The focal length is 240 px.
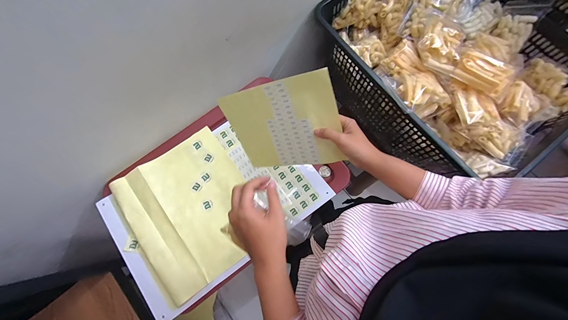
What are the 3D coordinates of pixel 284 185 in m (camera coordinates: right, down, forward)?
(0.001, 0.065, 0.615)

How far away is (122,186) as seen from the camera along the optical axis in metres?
0.590

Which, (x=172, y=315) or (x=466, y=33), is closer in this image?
(x=172, y=315)

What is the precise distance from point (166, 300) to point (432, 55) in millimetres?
796

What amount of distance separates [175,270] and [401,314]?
0.527 m

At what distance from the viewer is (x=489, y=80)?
1.637ft

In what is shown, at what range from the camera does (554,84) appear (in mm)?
546

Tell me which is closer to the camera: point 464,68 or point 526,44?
point 464,68

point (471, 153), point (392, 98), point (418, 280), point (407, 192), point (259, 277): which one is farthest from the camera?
point (471, 153)

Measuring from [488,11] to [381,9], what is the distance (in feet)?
0.872

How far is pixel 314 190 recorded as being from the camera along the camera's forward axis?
1.990 ft

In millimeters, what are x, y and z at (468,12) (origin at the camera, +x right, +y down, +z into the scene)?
(457, -366, 604)

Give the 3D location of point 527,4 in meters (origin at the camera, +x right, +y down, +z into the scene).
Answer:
(0.553, -0.353, 0.554)

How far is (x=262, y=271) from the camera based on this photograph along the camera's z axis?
302 millimetres

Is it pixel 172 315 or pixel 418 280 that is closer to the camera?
pixel 418 280

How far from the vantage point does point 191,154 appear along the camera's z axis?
623 millimetres

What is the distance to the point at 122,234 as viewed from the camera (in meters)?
0.576

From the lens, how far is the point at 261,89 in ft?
1.346

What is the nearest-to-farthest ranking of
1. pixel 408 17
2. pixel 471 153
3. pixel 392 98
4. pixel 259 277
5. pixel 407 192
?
pixel 259 277, pixel 407 192, pixel 392 98, pixel 471 153, pixel 408 17

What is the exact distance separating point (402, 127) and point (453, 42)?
0.674ft

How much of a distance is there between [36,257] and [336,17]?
101.9 cm

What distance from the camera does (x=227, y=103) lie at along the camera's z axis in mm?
446

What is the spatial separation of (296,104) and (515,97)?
1.760ft
